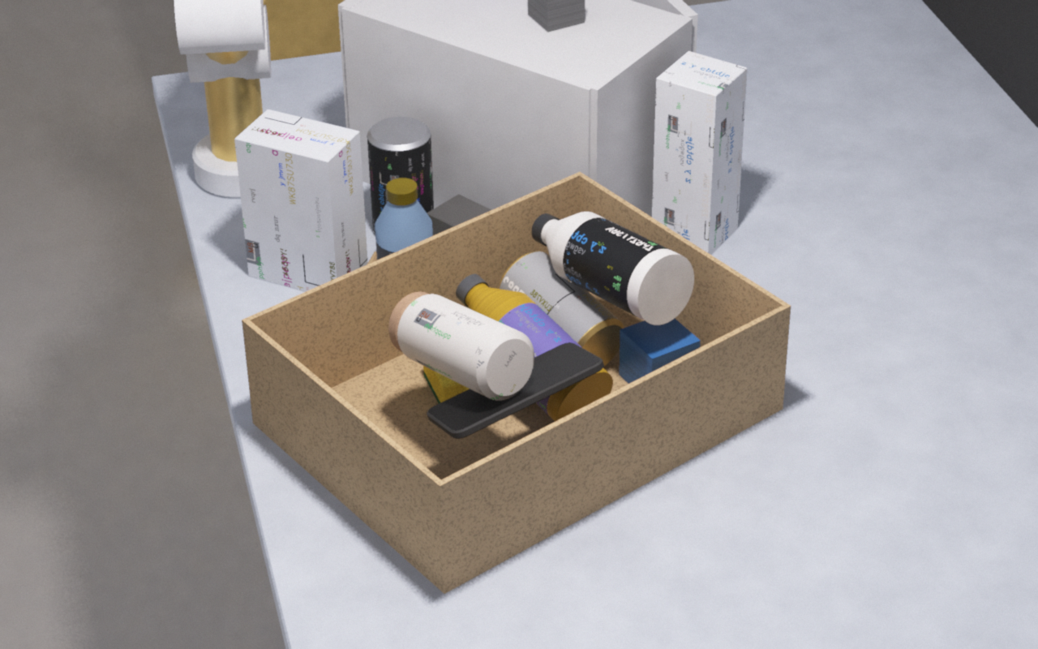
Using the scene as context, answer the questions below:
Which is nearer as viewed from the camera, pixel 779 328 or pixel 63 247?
pixel 779 328

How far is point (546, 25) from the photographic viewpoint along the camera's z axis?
7.039ft

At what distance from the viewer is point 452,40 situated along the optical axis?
213.9 centimetres

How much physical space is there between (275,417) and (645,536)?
360mm

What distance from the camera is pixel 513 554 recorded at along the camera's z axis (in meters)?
1.814

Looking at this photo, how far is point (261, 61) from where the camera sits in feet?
7.230

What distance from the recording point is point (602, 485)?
1.851m

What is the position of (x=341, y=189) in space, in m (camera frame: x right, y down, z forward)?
(-0.176, -0.134, 2.074)

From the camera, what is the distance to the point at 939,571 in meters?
1.794

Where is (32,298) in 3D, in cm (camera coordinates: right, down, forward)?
(-87.9, -4.8, 377.9)

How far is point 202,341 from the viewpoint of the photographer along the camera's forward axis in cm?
366.5

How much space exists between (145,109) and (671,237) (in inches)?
99.19

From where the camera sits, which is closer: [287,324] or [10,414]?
[287,324]

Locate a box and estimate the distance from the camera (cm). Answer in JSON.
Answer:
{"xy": [699, 148], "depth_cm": 211.5}

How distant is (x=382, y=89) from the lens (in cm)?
222.3

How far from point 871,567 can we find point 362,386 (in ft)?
1.710

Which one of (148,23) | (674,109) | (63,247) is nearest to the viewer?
(674,109)

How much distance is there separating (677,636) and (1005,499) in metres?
0.347
